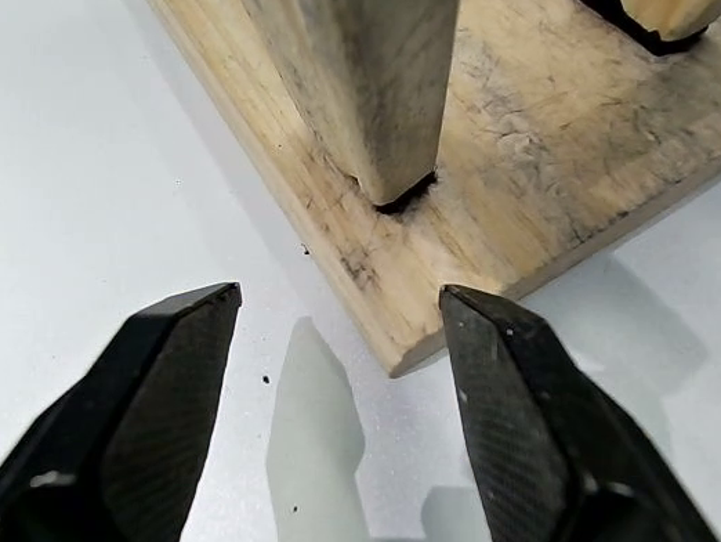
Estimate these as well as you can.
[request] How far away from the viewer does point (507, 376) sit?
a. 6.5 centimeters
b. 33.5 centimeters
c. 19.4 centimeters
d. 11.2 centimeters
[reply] a
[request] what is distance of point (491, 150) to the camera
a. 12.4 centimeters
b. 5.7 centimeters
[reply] a
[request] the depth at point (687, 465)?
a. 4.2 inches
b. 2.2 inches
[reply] a
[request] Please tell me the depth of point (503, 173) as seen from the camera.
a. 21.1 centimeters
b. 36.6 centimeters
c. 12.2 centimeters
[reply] c
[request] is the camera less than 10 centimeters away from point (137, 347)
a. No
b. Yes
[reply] b
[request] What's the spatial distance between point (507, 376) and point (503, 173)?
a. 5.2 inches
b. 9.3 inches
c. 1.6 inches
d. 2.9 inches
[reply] d
